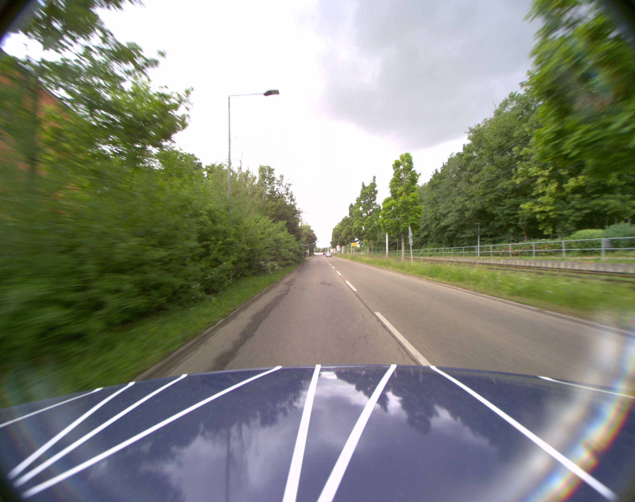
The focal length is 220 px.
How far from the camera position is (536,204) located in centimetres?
1951

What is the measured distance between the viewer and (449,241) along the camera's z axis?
119 ft

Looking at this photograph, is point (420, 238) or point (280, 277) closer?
point (280, 277)

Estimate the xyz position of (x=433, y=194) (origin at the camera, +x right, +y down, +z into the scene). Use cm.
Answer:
(1807, -914, 3498)

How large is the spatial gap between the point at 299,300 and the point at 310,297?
0.56 meters

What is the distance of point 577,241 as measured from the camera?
16.3 m

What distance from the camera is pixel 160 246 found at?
432cm

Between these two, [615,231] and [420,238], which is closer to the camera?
[615,231]

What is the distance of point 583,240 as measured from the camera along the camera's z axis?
16001 mm

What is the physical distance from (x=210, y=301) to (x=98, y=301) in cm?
330

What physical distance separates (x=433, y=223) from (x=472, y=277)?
1191 inches

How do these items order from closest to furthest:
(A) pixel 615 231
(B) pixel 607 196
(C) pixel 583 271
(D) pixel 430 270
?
1. (D) pixel 430 270
2. (C) pixel 583 271
3. (A) pixel 615 231
4. (B) pixel 607 196

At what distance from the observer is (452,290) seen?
27.3ft

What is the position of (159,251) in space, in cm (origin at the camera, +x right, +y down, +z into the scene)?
(-346, -4, 485)

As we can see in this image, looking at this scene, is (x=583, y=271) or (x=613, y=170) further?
(x=583, y=271)

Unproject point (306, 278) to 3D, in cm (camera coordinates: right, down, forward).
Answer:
(-78, 159, 1428)

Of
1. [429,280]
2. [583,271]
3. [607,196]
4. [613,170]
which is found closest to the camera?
[613,170]

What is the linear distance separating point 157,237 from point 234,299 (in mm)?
3265

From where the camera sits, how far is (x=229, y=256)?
7788 millimetres

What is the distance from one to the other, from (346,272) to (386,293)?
8764mm

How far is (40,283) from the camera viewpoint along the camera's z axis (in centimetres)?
269

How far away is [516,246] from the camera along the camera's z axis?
2243 centimetres

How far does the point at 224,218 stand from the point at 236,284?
3.12m
